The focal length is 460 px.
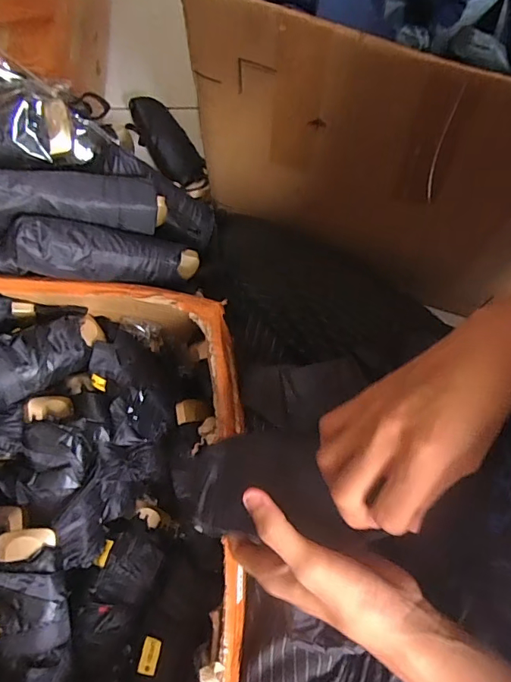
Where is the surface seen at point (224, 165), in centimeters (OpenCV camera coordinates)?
(-3.3, -18.7, 52.0)

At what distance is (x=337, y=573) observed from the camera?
256 millimetres

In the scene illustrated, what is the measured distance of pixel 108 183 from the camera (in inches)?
17.62

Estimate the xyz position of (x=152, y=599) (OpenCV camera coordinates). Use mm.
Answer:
(-103, 261, 450)

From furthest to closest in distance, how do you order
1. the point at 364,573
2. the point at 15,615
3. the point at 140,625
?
the point at 140,625, the point at 15,615, the point at 364,573

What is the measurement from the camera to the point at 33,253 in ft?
1.344

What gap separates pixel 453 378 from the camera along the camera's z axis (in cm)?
25.4

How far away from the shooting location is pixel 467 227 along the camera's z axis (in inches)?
18.52

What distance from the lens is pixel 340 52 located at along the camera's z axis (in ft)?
1.187

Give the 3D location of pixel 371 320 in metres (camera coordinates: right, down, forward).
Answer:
(0.130, -0.021, 0.522)

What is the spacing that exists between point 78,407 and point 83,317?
99mm

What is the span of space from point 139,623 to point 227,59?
524 mm

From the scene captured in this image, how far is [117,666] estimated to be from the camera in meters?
0.442

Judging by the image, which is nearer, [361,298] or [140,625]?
[140,625]

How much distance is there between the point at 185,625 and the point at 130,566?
0.081m

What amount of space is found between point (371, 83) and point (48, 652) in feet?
1.764

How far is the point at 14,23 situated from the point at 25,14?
0.053 ft

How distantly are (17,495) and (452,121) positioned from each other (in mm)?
507

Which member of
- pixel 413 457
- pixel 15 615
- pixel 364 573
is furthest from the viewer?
pixel 15 615

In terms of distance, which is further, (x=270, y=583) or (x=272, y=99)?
(x=272, y=99)

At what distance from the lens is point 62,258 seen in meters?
0.422

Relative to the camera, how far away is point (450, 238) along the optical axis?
0.491 m

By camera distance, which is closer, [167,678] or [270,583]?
[270,583]
